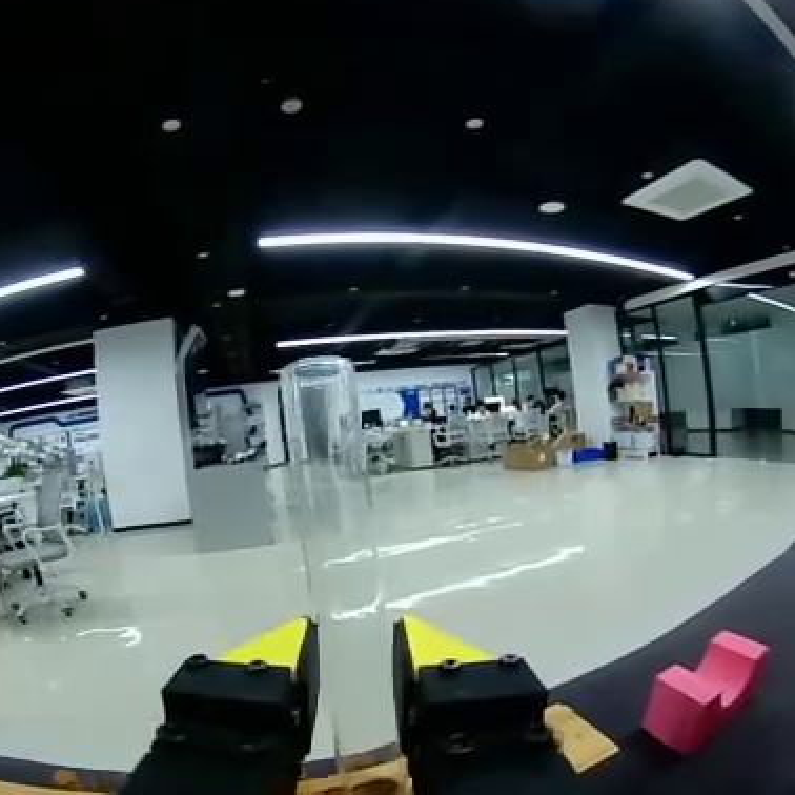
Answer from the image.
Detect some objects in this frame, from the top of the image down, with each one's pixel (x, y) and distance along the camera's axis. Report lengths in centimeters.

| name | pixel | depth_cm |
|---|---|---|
| cardboard box | [634, 413] | 565.3 |
| white office chair | [451, 442] | 580.9 |
| white desk | [411, 446] | 581.2 |
| cardboard box | [533, 455] | 577.5 |
| pink block | [684, 709] | 16.2 |

